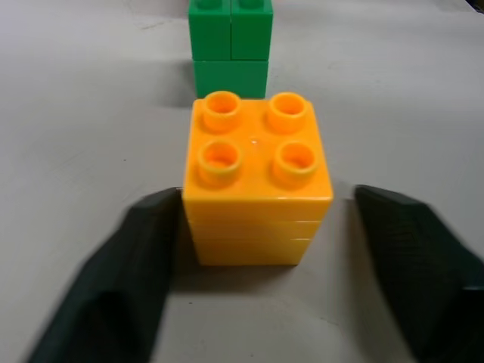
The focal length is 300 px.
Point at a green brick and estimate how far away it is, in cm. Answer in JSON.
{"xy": [240, 77], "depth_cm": 12.8}
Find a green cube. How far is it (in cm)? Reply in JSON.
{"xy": [252, 15], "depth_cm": 10.7}
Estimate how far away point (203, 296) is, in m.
0.085
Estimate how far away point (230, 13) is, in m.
0.108
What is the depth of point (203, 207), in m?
0.069
